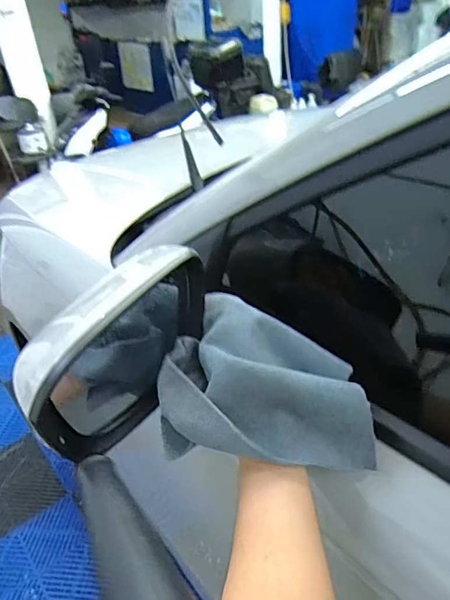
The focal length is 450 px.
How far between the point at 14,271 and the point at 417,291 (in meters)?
1.394

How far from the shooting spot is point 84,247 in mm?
1899

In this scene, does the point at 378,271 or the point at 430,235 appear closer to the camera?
the point at 430,235

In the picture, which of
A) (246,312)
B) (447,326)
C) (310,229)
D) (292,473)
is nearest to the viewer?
(292,473)

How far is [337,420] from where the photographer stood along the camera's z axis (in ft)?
1.380

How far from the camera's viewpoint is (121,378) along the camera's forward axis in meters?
0.503

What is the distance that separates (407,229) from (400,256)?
0.329 feet

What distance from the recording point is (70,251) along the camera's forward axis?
5.143 ft

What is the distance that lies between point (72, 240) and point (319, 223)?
1.082 metres

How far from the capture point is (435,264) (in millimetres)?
1603

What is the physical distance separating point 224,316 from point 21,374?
0.664ft

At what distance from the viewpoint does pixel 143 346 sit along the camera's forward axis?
51.1 centimetres

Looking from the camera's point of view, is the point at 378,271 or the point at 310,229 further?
the point at 310,229

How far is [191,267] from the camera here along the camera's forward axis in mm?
510

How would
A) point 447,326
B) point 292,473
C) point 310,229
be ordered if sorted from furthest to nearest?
point 310,229 → point 447,326 → point 292,473

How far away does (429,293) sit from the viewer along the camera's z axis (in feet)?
5.338

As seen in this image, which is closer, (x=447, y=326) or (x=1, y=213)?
(x=1, y=213)

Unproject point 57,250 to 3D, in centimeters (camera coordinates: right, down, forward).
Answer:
(-56.6, -16.7, 154.2)

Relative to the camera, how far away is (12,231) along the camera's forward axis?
143.3 cm

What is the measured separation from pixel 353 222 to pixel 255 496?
156.9cm

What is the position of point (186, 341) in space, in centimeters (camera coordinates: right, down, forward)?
(-4.3, 4.5, 49.9)

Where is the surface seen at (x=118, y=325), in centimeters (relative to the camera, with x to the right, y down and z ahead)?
(-11.6, 2.8, 49.4)

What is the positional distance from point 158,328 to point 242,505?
21.2 centimetres
